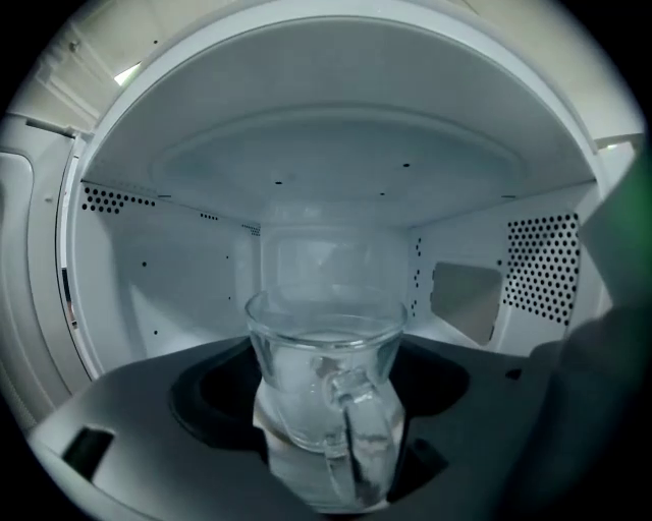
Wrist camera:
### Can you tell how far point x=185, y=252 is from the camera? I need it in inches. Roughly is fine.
5 in, roughly.

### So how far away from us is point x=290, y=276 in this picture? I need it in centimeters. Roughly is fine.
Estimated at 29 cm.

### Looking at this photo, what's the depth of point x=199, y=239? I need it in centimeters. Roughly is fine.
Approximately 15 cm.

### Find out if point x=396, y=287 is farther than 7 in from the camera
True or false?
true

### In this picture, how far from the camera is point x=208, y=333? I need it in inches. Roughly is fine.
Somewhere near 6 in.

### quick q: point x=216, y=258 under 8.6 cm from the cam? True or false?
false

